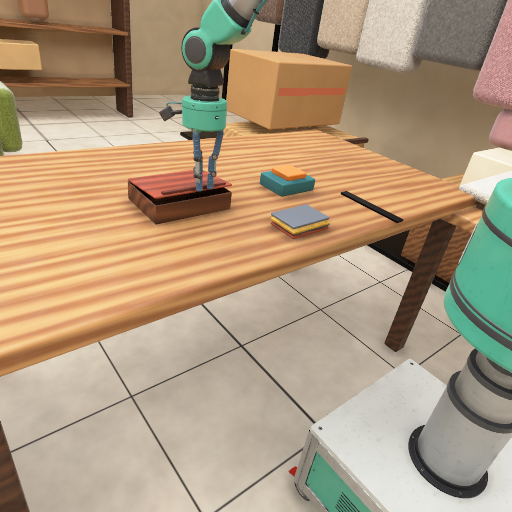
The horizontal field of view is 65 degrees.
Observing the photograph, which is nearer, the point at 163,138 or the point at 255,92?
the point at 255,92

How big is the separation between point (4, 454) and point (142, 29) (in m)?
5.738

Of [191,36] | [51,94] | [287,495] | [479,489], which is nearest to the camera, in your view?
[191,36]

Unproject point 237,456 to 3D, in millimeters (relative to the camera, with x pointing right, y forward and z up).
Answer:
(-61, 1322, -658)

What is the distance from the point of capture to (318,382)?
163.3 cm

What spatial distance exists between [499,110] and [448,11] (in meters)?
1.072

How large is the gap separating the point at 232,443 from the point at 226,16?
4.066 feet

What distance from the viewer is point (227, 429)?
1401 mm

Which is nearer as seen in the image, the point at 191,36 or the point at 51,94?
the point at 191,36

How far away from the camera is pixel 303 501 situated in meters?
1.226

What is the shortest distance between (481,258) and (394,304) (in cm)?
149.7

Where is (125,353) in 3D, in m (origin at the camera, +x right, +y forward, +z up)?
(-0.529, 1.633, -0.395)

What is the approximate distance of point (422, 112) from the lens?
138.59 inches

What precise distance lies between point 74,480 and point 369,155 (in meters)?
1.585

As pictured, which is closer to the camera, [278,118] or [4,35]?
[278,118]

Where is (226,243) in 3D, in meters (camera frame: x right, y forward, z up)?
(-0.069, 0.936, 0.029)

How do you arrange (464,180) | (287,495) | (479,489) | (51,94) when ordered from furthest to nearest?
(51,94) > (464,180) > (287,495) > (479,489)

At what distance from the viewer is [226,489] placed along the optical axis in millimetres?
1228

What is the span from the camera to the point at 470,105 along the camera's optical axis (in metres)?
3.204

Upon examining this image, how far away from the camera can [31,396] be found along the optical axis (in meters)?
1.413

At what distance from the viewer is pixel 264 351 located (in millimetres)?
1742

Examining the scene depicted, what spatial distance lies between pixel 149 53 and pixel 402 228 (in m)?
5.384

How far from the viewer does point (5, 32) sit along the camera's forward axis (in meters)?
3.792
